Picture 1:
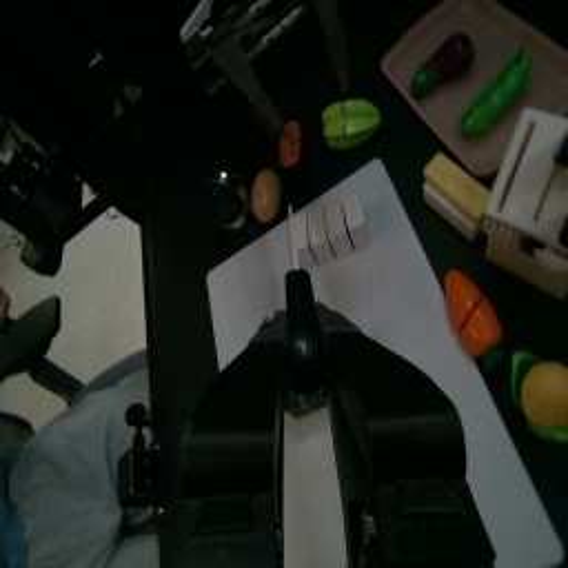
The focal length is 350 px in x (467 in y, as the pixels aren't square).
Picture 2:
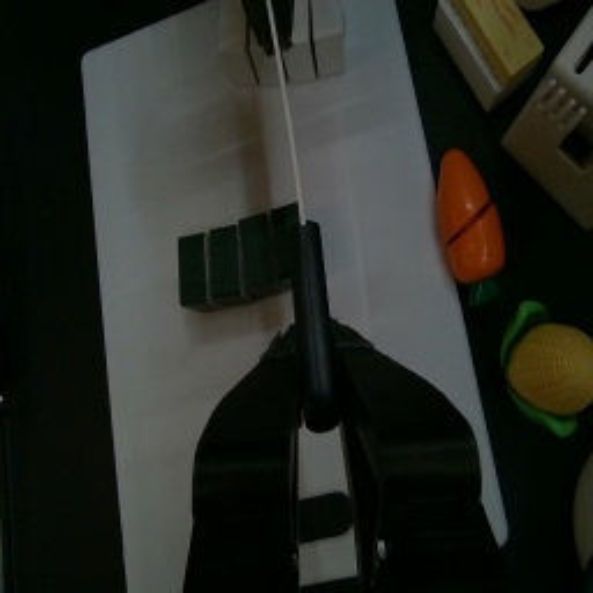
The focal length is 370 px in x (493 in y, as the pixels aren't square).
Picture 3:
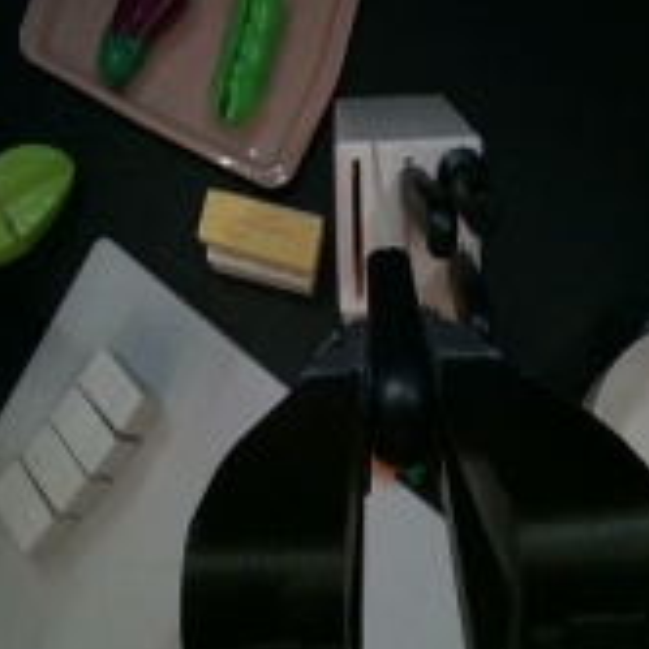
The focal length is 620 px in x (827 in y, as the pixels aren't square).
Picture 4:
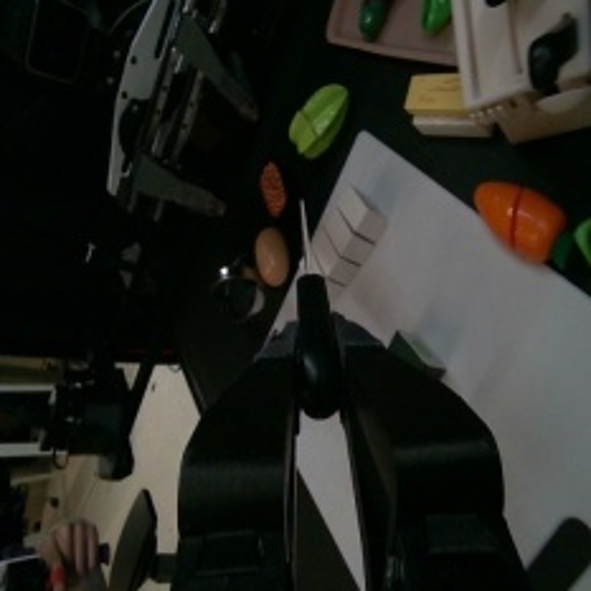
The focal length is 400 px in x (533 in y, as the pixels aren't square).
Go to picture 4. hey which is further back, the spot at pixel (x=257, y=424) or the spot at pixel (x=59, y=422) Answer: The spot at pixel (x=59, y=422)
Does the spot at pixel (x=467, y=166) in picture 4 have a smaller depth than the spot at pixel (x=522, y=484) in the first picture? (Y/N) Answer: N
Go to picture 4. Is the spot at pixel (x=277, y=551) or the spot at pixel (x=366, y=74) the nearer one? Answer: The spot at pixel (x=277, y=551)
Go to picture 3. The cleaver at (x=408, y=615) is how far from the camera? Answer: 0.379 metres
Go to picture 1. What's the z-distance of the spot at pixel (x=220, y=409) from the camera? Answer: 0.080 metres
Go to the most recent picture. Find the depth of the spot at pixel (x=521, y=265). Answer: 0.316 metres
